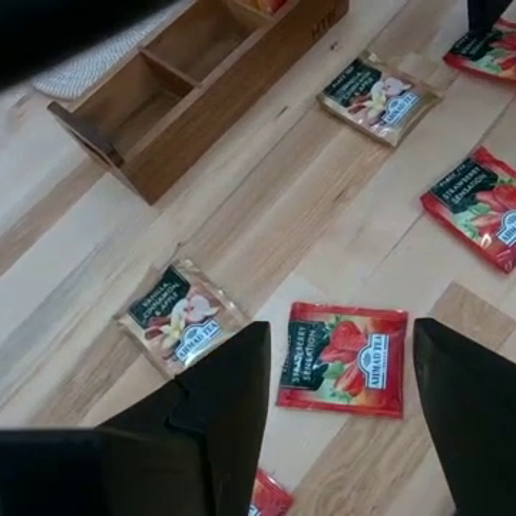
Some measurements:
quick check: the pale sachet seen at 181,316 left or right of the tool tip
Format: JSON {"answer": "left"}
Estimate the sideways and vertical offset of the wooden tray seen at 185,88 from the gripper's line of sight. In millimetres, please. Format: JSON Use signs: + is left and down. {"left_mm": 100, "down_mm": -60}
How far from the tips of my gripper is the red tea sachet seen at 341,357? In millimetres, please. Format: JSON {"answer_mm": 183}
